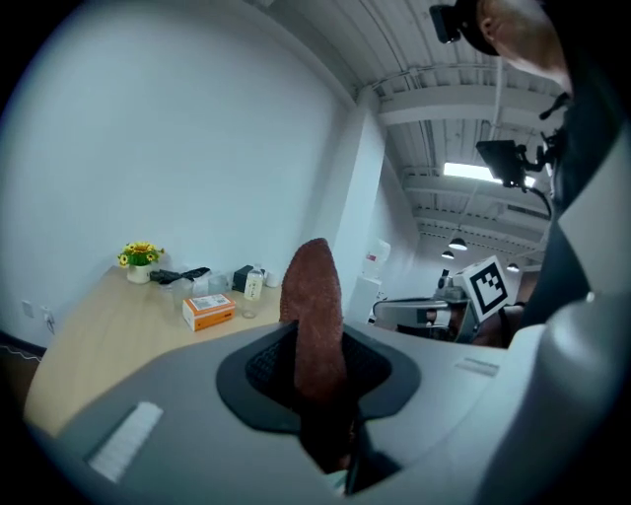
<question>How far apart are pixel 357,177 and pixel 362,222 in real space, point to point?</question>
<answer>1.4 feet.</answer>
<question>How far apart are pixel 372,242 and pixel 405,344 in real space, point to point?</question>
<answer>5.9 feet.</answer>
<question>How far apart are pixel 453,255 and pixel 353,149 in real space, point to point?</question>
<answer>14.2 feet.</answer>
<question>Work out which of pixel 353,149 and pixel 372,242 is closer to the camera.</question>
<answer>Pixel 353,149.</answer>
